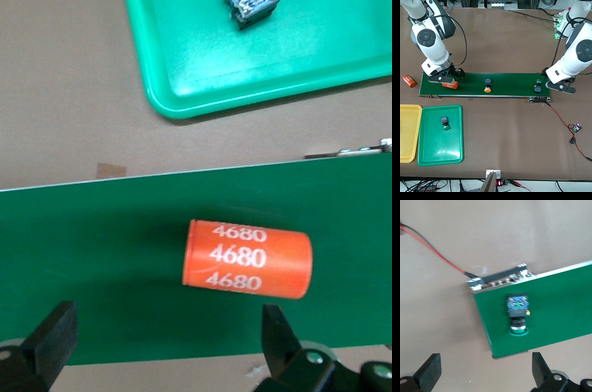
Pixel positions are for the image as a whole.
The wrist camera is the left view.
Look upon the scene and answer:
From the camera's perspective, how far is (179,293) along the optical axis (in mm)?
246

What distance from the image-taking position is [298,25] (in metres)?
0.285

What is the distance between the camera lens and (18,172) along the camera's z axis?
31.2 cm

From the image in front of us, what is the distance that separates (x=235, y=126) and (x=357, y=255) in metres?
0.152

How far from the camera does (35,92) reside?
0.989ft

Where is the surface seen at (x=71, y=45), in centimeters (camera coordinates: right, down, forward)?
(-11.7, -14.2, 29.5)

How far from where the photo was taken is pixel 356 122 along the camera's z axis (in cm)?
29.3

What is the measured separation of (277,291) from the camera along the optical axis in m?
0.176

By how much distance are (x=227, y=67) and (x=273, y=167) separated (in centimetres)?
11.7

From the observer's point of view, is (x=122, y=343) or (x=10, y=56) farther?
(x=10, y=56)

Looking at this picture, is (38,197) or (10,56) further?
(10,56)

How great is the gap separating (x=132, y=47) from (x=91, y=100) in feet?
0.205

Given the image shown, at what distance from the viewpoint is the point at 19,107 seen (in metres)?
0.304

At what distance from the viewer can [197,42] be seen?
0.289m

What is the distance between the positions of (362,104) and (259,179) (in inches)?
5.55

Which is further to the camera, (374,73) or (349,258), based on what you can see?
(374,73)

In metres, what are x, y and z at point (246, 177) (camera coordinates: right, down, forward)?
(0.037, -0.014, 0.235)

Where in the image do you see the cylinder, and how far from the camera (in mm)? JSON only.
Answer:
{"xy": [248, 258], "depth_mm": 170}
